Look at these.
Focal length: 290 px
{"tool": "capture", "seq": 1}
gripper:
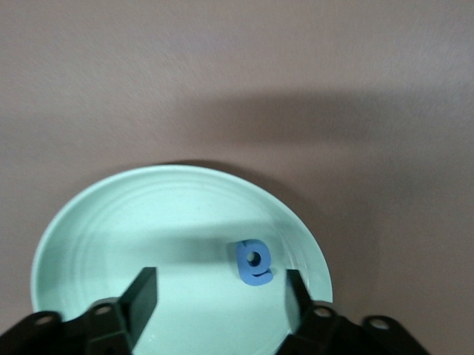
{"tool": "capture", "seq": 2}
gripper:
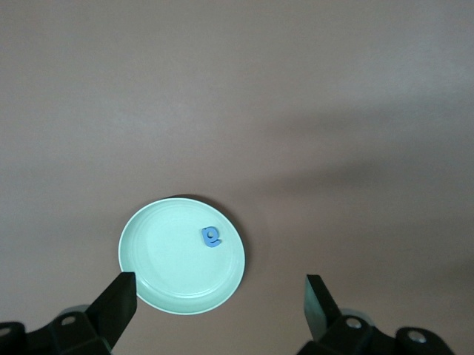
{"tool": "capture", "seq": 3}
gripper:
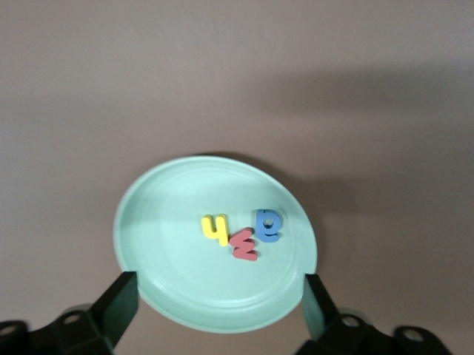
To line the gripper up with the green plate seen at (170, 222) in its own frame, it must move 0.7 centimetres up.
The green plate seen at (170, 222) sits 29.9 centimetres from the camera.
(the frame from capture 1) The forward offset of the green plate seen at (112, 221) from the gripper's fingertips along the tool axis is 3.5 centimetres.
